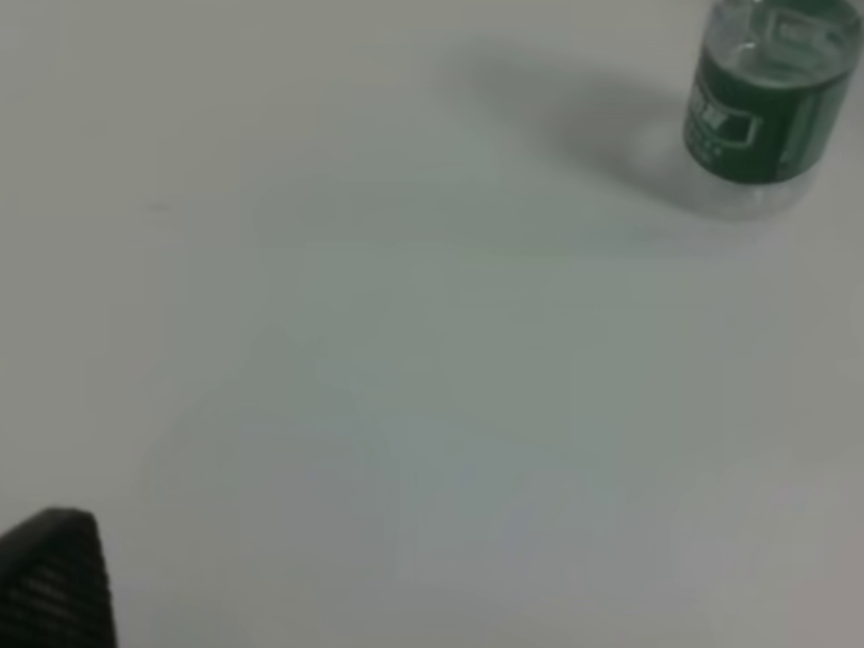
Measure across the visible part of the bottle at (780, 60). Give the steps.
Physical size: about 5.2 cm
Endpoints: (704, 36), (849, 82)
Size in pixels = sqrt((849 - 704)^2 + (82 - 36)^2) = 152 px
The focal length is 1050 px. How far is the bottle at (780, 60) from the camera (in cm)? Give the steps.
Distance from the camera = focal length * physical size / size in pixels = 1050 * 5.2 / 152 = 35.9 cm
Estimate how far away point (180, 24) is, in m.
0.49
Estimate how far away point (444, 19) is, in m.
0.49
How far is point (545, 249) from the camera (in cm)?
39.7
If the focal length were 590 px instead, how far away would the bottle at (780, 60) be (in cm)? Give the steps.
Distance from the camera = focal length * physical size / size in pixels = 590 * 5.2 / 152 = 20.2 cm
